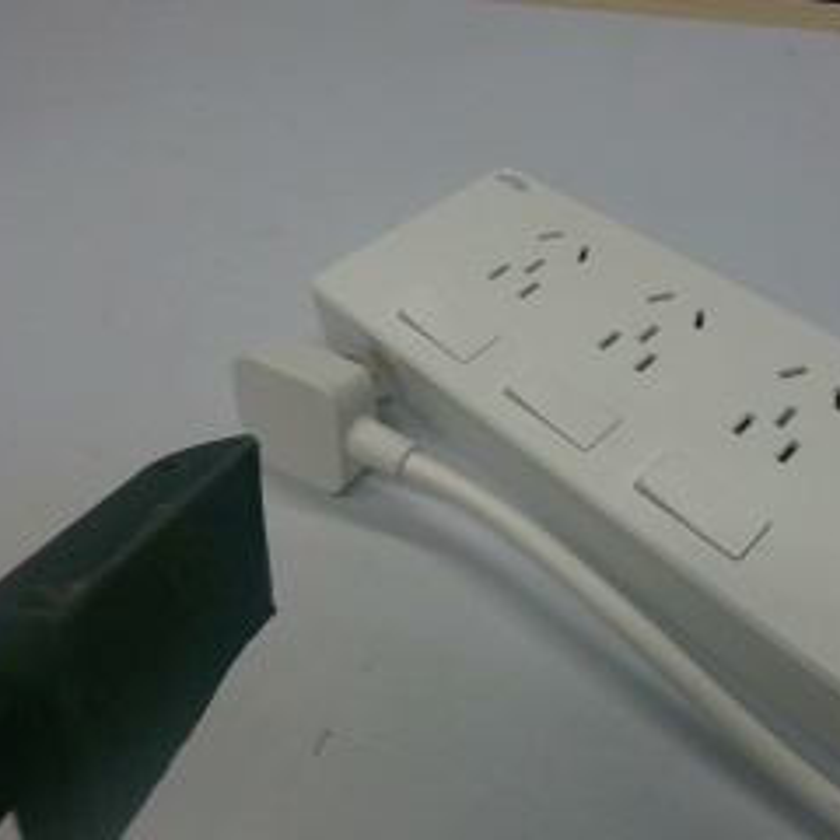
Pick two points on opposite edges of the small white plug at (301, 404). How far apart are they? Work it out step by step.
True size: about 3.4 cm
Edge pixels: (288, 469), (313, 349)
Size in the image = sqrt((313 - 288)^2 + (469 - 349)^2) = 123 px
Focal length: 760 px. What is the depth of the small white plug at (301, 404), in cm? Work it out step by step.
Distance from the camera = focal length * true size / size in the image = 760 * 3.4 / 123 = 21.0 cm
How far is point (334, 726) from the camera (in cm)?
17.0
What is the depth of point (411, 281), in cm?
23.1
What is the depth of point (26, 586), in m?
0.06
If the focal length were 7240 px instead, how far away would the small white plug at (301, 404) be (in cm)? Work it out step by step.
Distance from the camera = focal length * true size / size in the image = 7240 * 3.4 / 123 = 200.1 cm
